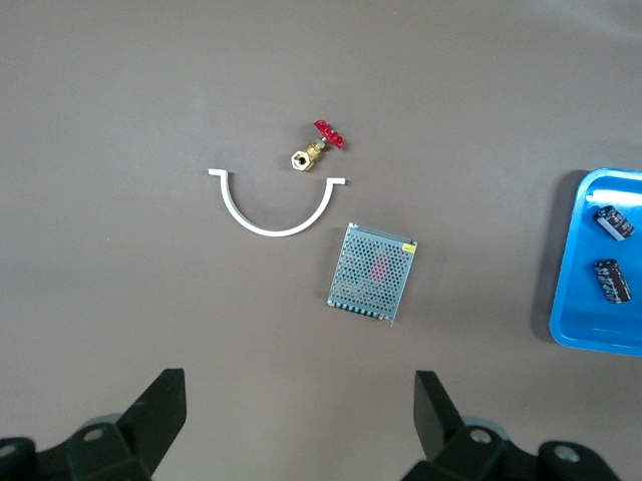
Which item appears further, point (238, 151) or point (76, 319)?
point (76, 319)

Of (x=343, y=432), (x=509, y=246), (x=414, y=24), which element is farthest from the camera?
(x=343, y=432)

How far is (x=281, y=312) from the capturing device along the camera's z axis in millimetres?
607

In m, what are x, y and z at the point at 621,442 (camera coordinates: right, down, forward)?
(0.475, 0.316, 0.618)

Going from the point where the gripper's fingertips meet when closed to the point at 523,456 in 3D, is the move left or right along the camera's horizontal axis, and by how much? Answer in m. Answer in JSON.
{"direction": "right", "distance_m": 0.064}

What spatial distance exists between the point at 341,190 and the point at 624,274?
0.44m

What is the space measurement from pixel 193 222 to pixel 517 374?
558 mm

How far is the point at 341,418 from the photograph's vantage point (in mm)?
627

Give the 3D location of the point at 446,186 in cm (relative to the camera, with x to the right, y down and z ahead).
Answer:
(18.2, -8.6, 57.5)

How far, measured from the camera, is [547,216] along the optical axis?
0.58 metres

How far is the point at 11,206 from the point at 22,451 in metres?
0.66

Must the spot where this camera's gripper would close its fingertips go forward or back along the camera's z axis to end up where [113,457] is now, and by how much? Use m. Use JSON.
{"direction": "back", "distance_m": 0.073}

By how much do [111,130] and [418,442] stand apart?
0.68 metres

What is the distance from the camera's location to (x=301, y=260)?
596 mm

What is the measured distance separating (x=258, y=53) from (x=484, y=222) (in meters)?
0.41

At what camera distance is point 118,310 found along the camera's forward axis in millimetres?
614

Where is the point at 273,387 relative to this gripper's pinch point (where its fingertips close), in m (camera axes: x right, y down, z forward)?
(-0.071, 0.167, 0.459)

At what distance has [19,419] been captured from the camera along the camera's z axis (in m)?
0.64

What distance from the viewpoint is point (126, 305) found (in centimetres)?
61.3

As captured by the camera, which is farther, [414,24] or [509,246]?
[509,246]

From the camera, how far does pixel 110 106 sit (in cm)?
57.4

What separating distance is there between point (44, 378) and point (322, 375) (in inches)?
17.96

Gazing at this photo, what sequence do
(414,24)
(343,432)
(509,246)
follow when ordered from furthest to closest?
(343,432) → (509,246) → (414,24)

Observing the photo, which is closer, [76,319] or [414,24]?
[414,24]

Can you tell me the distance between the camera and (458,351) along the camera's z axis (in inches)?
23.89

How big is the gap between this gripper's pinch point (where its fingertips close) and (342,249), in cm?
39.8

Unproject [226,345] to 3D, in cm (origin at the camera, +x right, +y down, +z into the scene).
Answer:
(-15.6, 16.0, 61.7)
